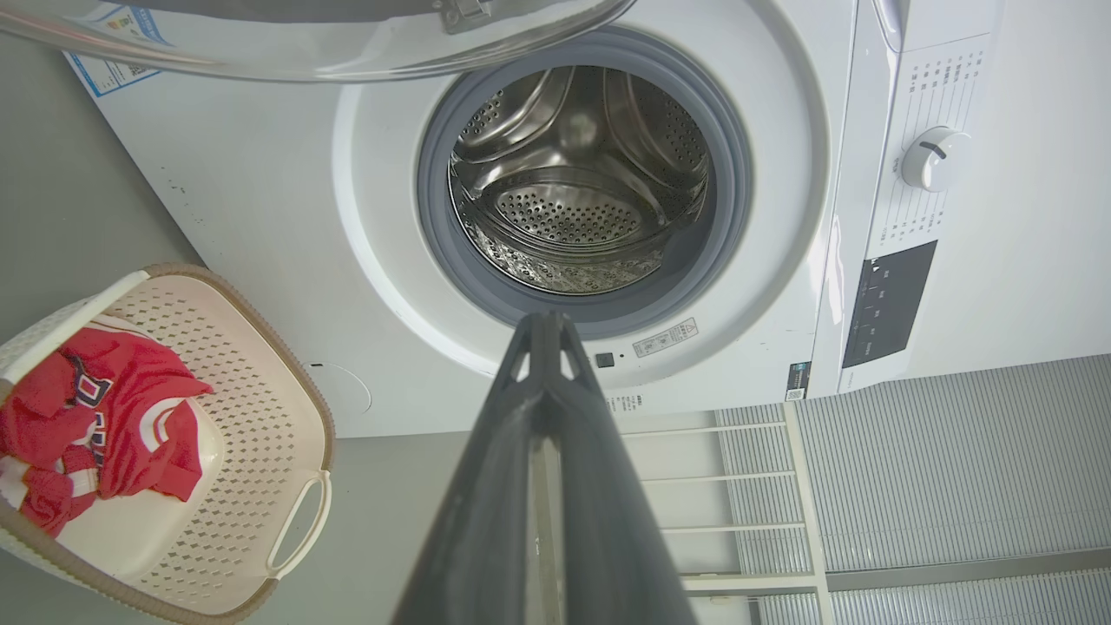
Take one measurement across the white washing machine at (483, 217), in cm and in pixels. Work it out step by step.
Actual size ≈ 84.2 cm
Edges: (175, 220), (943, 213)
Size in the image = √((943 - 175)² + (220 - 213)²) = 768 px
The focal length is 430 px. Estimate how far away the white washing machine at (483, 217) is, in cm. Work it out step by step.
Depth = focal length × actual size / size in the image = 430 × 84.2 / 768 = 47.1 cm
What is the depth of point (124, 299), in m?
0.37
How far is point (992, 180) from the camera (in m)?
0.41
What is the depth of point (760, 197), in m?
0.42
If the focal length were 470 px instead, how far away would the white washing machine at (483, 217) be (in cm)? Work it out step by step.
Depth = focal length × actual size / size in the image = 470 × 84.2 / 768 = 51.5 cm
